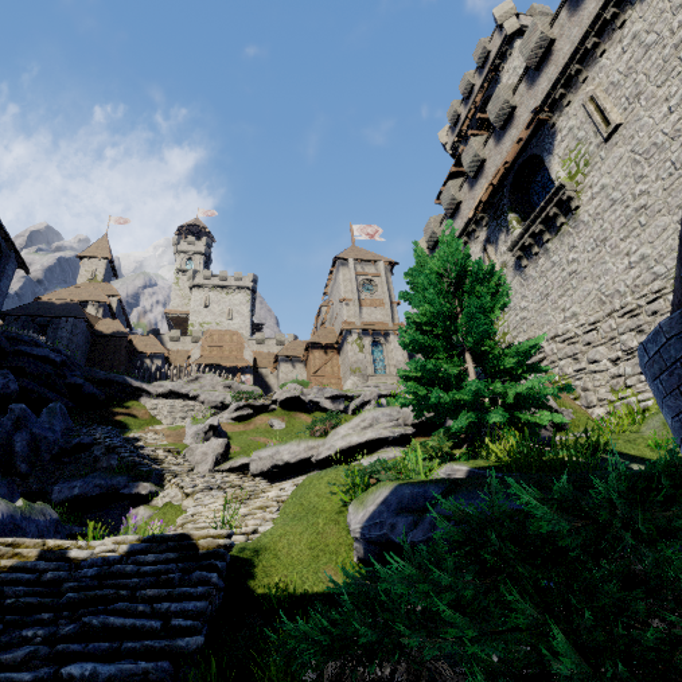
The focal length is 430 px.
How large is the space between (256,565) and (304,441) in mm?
9808

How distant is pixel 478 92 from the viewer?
118 ft

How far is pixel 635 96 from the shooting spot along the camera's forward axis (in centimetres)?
1592

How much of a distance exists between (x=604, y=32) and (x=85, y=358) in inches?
1641

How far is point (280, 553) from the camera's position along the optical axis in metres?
8.34

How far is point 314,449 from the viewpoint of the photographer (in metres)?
17.2

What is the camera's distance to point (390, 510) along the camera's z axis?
6.73 metres

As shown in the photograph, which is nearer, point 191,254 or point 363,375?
point 363,375

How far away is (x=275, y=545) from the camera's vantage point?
8667 millimetres

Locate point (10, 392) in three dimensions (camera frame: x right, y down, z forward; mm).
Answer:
(-18896, 2935, 23591)

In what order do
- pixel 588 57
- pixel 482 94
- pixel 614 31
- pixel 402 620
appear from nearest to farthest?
pixel 402 620, pixel 614 31, pixel 588 57, pixel 482 94

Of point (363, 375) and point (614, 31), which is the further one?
point (363, 375)

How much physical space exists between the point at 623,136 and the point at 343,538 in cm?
1714

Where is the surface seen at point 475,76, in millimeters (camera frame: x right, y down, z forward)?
(11039, -21889, 36493)

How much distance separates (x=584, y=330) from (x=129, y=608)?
17.3m

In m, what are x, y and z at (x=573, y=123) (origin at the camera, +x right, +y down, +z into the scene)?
(9.74, -9.15, 18.74)

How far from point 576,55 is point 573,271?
882cm

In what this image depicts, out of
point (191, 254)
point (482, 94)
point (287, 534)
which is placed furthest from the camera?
point (191, 254)

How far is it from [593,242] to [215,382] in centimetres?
2768

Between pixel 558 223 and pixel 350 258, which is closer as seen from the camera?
pixel 558 223

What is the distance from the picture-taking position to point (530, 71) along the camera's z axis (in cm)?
2099

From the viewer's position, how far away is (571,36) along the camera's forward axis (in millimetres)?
18530

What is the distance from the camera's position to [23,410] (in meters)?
20.4
